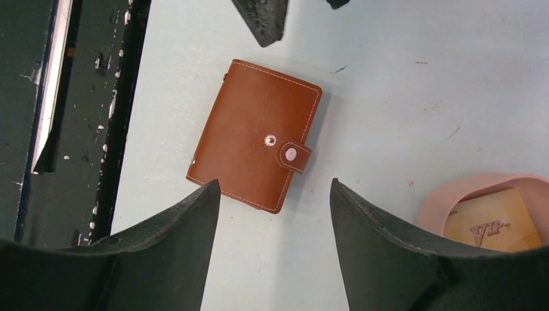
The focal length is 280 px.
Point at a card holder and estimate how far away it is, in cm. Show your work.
Position in the image: (252, 151)
Edges: (234, 198), (283, 75)
Size in pixels = sqrt((283 - 234)**2 + (198 - 75)**2) = 132 px
Physical size ~ 10.2 cm
Distance from the camera = focal length * physical size / size in pixels = 280 * 10.2 / 132 = 21.6 cm
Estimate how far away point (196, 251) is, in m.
0.105
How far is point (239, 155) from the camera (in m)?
0.215
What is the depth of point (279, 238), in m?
0.241
